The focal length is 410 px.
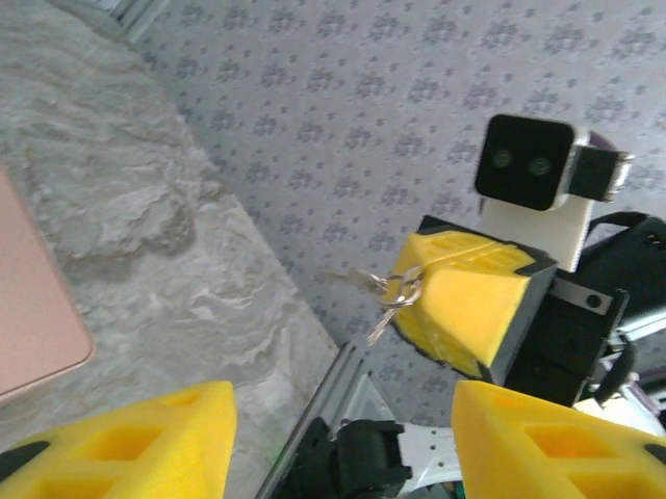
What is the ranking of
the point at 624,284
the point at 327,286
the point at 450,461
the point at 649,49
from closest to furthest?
the point at 624,284 < the point at 450,461 < the point at 649,49 < the point at 327,286

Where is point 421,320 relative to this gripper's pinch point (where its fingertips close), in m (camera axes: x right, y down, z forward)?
(0.028, -0.010, 0.052)

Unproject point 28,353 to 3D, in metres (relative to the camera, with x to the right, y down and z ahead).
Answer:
(-0.205, 0.069, 0.267)

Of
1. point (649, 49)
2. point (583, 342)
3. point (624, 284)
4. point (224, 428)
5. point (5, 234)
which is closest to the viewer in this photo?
point (224, 428)

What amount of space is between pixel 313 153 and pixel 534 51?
375mm

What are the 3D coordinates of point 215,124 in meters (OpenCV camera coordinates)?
(-0.229, -0.237, 0.764)

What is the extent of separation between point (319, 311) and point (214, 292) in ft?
0.941

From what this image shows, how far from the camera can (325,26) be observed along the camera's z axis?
66.1cm

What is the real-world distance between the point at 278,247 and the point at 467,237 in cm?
64.2

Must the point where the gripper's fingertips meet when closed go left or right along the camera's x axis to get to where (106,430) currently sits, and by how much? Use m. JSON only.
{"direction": "left", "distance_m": 0.041}

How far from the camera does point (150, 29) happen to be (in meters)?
0.750

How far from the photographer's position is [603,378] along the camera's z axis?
0.288 metres

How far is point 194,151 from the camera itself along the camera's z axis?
2.265ft

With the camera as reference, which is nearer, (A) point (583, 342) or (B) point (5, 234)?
(A) point (583, 342)

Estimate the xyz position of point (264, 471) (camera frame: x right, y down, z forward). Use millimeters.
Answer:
(-87, 264, 483)

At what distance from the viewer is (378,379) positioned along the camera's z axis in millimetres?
810

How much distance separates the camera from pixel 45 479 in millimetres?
56

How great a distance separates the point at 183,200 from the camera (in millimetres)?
608

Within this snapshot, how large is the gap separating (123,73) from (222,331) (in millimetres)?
441

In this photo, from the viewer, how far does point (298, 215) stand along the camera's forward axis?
2.516 feet

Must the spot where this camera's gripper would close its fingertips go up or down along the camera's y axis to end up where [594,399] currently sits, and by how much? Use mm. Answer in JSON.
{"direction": "down", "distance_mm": 72}

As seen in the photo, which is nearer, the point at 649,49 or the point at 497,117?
the point at 497,117

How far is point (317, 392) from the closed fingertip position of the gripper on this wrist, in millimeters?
580

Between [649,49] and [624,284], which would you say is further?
[649,49]

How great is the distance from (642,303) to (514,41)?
507 millimetres

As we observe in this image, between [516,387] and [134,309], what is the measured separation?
406mm

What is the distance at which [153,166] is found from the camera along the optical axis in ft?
1.926
